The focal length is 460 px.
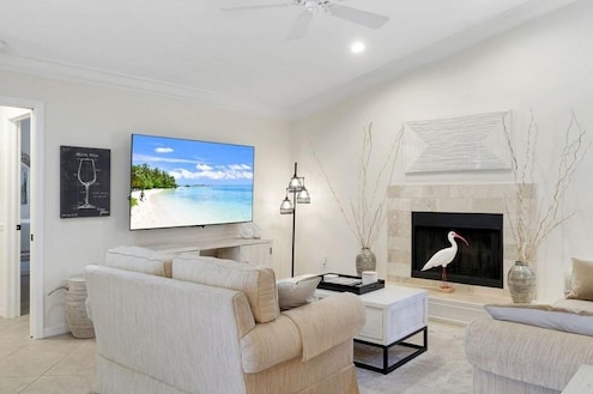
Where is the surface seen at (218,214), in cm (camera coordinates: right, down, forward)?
(-92, 21, 551)

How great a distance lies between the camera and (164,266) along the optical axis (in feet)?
8.69

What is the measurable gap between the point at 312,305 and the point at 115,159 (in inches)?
120

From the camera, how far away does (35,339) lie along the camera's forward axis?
4173 mm

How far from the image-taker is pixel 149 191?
4782 millimetres

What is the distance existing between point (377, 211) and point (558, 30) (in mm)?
2702

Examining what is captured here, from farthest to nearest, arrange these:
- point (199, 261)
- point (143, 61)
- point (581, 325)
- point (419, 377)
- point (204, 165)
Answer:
point (204, 165) > point (143, 61) > point (419, 377) > point (199, 261) > point (581, 325)

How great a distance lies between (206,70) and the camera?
4.93 metres

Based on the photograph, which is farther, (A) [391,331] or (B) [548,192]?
(B) [548,192]

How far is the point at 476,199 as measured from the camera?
493 cm

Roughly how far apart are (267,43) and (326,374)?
3.26m

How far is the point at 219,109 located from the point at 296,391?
13.3ft

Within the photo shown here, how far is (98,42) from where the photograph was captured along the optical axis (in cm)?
401

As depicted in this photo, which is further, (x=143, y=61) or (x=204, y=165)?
(x=204, y=165)

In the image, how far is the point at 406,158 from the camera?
5.46 meters

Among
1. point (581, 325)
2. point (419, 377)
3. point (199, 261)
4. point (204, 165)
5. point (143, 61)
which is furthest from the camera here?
point (204, 165)

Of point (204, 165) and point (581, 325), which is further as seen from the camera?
point (204, 165)

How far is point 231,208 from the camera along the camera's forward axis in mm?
5676

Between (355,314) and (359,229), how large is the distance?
3.30 m

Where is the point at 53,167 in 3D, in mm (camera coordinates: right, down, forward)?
(-2193, -270, 4238)

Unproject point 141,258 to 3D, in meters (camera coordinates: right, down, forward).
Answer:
(-0.92, 0.36, 2.77)

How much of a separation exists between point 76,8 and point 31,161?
146 cm

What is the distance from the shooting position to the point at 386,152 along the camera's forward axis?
18.6ft
